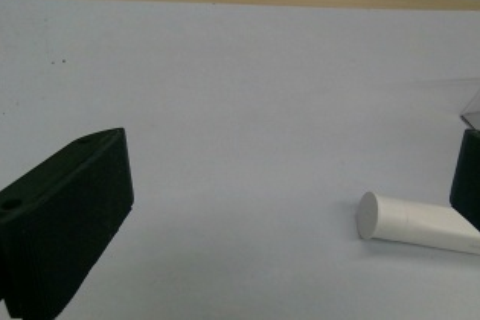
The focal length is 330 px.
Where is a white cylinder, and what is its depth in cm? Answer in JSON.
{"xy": [415, 224], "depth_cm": 19.0}
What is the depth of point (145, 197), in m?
0.192
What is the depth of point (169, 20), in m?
0.326
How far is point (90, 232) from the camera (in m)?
0.072
